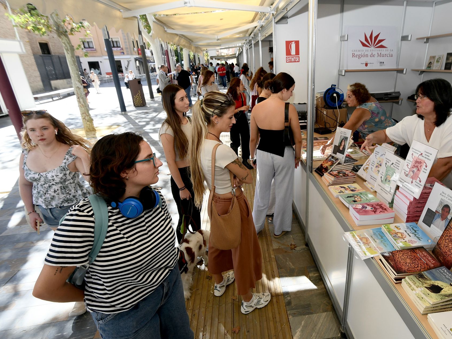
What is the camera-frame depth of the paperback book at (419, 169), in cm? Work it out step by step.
Edges: (426, 144), (407, 192)
True size across the view: about 27.9 cm
Apparent size = sqrt((426 - 407)^2 + (192 - 144)^2) = 52 px
Focal length: about 260 px
Distance = focal length * true size / apparent size = 260 * 27.9 / 52 = 139.5 cm
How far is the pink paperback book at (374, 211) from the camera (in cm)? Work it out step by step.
Edges: (351, 213), (391, 209)
True size across the view: about 24.9 cm
Apparent size = sqrt((391 - 351)^2 + (213 - 209)^2) = 40 px
Distance = focal length * true size / apparent size = 260 * 24.9 / 40 = 161.8 cm
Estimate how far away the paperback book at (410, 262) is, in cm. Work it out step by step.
Edges: (385, 267), (435, 257)
True size across the view: about 23.6 cm
Apparent size = sqrt((435 - 385)^2 + (267 - 257)^2) = 51 px
Distance = focal length * true size / apparent size = 260 * 23.6 / 51 = 120.3 cm
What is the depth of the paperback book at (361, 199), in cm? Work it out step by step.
Edges: (338, 195), (379, 200)
True size across the view: about 28.4 cm
Apparent size = sqrt((379 - 338)^2 + (200 - 195)^2) = 41 px
Distance = focal length * true size / apparent size = 260 * 28.4 / 41 = 180.1 cm
